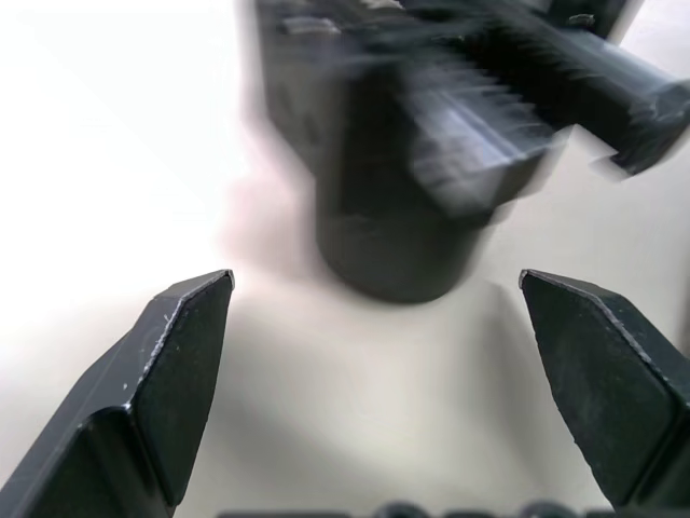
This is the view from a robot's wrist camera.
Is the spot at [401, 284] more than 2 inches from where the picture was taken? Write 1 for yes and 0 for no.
1
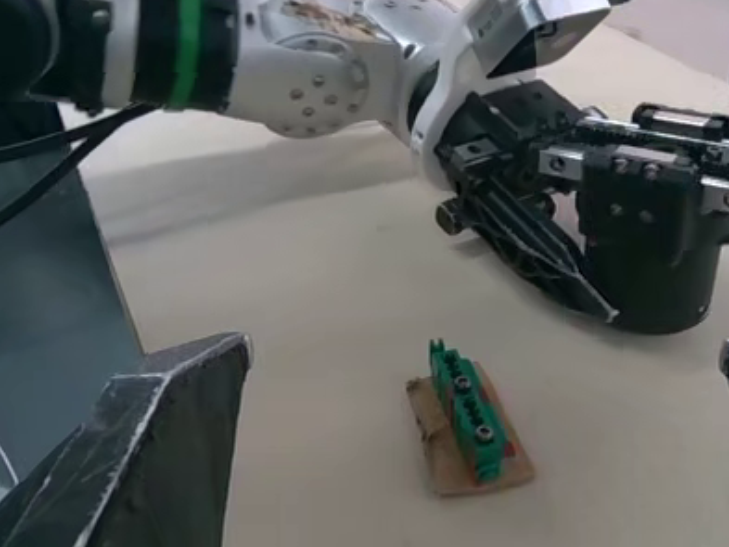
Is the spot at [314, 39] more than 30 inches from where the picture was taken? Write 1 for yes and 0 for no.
0
